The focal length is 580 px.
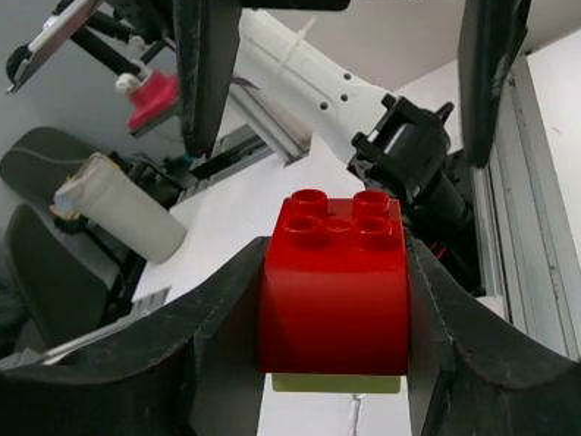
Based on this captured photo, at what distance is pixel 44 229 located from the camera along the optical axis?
1.957 m

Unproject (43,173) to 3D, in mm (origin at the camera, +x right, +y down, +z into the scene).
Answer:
(-1112, -205, 2744)

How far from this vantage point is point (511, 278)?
496mm

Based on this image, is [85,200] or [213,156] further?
[213,156]

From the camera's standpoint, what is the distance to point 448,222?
54.7cm

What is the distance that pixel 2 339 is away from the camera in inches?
117.41

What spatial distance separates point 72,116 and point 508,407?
2.989 m

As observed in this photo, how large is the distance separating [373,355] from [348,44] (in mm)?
710

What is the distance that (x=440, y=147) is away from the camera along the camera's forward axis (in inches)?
19.71

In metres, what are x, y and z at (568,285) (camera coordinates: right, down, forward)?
(0.228, 0.056, 0.452)

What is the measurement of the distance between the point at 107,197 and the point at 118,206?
2.1 cm

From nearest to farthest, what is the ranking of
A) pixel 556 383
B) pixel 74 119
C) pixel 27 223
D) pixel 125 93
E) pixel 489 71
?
pixel 556 383, pixel 489 71, pixel 125 93, pixel 27 223, pixel 74 119

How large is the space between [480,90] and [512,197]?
1.455 ft

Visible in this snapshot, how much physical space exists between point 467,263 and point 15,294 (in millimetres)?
2805

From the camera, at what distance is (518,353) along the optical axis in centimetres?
7.4

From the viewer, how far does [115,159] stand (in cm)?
282.2

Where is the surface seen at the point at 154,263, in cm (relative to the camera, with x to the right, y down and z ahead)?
(-21.7, 7.2, 97.3)

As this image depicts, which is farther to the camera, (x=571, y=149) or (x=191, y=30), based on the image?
(x=571, y=149)

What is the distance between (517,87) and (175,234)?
0.572 m

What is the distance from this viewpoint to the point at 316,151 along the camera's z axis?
863 millimetres

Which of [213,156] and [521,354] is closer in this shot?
[521,354]

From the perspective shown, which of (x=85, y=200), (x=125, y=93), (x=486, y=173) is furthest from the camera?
(x=125, y=93)

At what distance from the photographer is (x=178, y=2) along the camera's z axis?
15.0 cm
